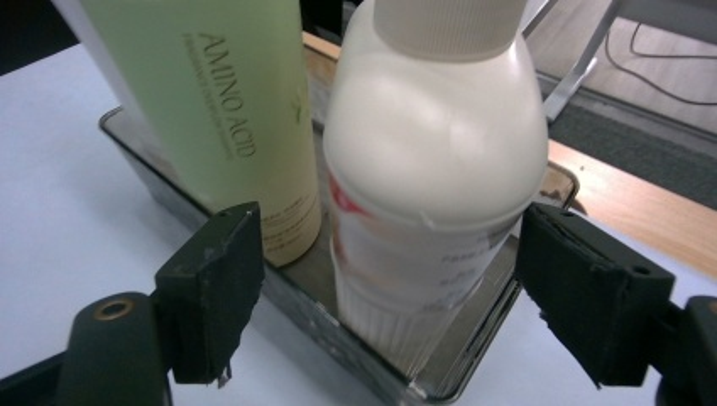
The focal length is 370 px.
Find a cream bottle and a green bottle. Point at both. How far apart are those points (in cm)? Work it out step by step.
Cream bottle: pixel (435, 161), depth ~ 7.6 cm
Green bottle: pixel (210, 93), depth ~ 13.7 cm
Difference across the image ~ 7.8 cm
Depth difference = 13.7 - 7.6 = 6.1 cm
Straight-line distance = sqrt(difference across the image**2 + depth difference**2) = sqrt(7.8**2 + 6.1**2) = 9.9 cm
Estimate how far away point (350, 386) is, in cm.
21.3
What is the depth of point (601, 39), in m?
1.305
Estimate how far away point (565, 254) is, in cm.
8.0
